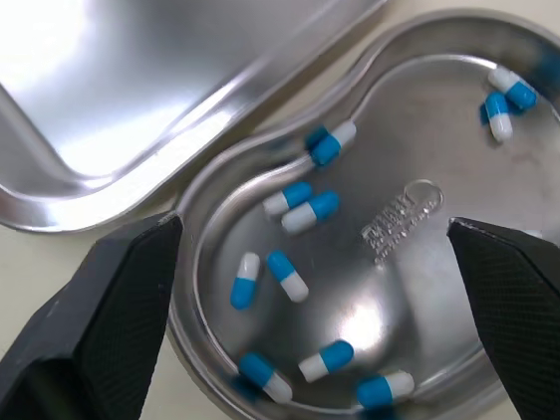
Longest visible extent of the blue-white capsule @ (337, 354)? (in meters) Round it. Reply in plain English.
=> The real-world length of the blue-white capsule @ (337, 354) comes to approximately 0.02 meters.
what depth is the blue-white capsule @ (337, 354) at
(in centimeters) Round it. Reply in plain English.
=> The blue-white capsule @ (337, 354) sits 14 centimeters from the camera.
